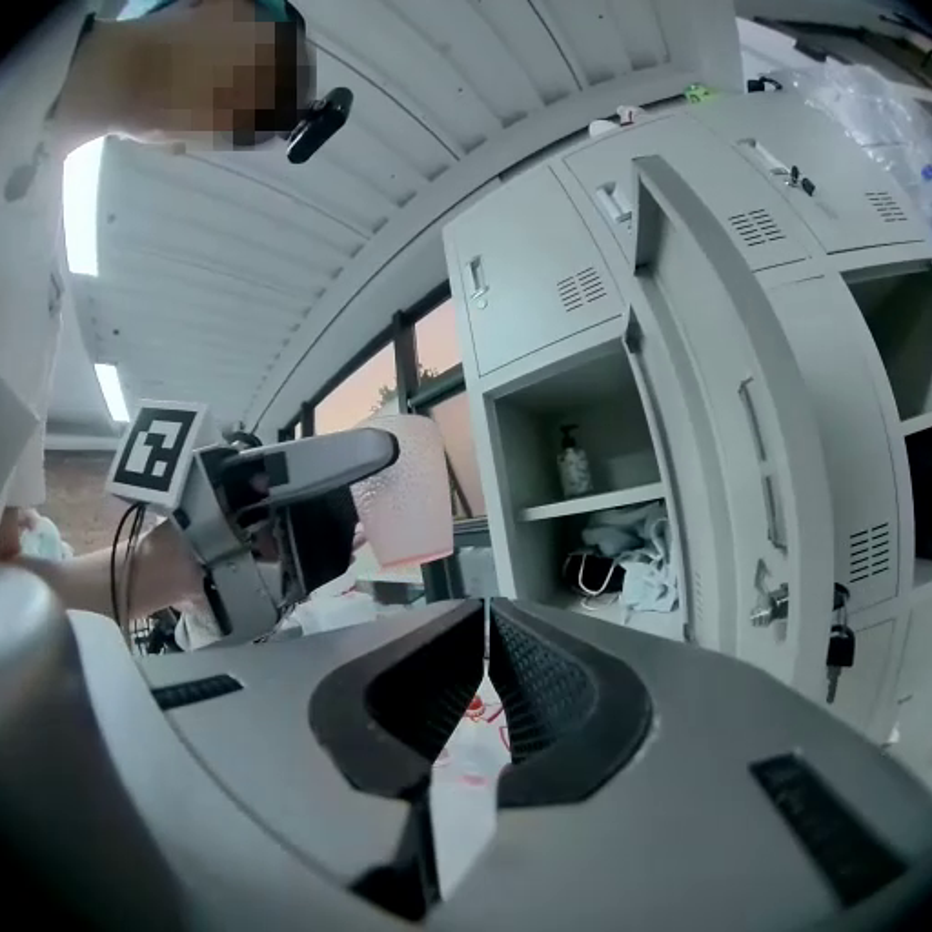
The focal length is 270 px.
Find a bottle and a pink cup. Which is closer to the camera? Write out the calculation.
Bottle: at (570, 461), depth ≈ 61.0 cm
Pink cup: at (405, 503), depth ≈ 17.3 cm
Depths: 17.3 < 61.0
Answer: pink cup
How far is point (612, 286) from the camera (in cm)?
34.3
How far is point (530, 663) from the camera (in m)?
0.07
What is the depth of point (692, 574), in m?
0.28
